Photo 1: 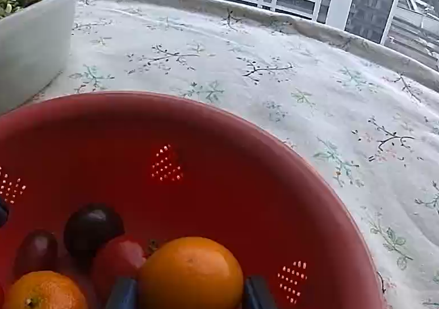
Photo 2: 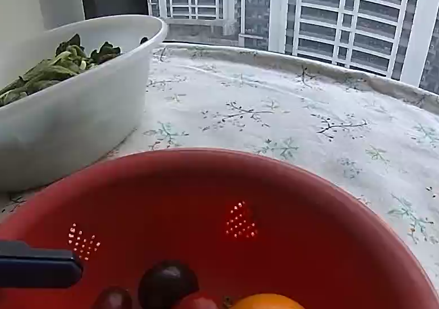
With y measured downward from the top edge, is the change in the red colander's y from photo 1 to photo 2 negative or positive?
Positive.
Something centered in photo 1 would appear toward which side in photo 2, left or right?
Right.
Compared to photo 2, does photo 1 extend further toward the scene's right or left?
Right.
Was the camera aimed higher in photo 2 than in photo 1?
Yes.
